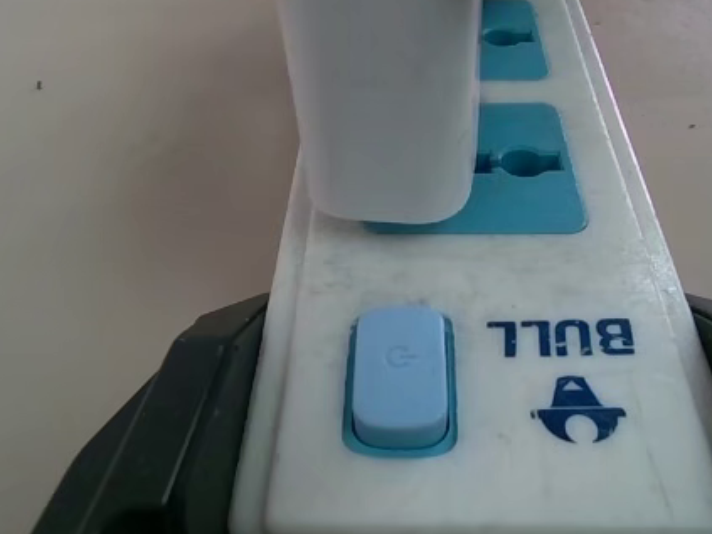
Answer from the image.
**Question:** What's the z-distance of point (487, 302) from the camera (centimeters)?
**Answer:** about 8.9 centimeters

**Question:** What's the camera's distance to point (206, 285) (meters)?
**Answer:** about 0.129 meters

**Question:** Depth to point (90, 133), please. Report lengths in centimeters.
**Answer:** about 16.0 centimeters

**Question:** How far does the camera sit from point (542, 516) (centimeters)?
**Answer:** about 6.9 centimeters

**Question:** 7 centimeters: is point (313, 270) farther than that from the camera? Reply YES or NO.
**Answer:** YES

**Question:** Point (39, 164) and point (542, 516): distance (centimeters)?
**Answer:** about 13.2 centimeters

